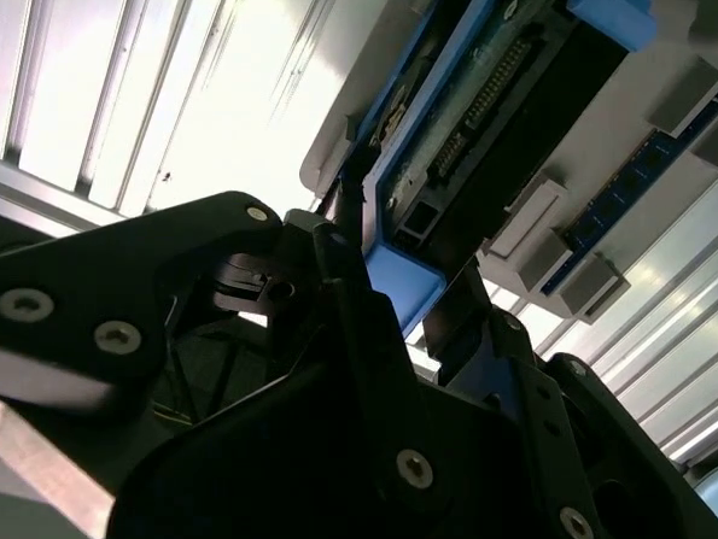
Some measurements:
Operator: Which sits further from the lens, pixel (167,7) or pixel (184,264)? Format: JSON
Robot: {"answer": "pixel (167,7)"}
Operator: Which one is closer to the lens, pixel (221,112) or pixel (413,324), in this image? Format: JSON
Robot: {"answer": "pixel (413,324)"}
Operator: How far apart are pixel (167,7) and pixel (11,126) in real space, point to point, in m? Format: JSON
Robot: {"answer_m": 0.114}
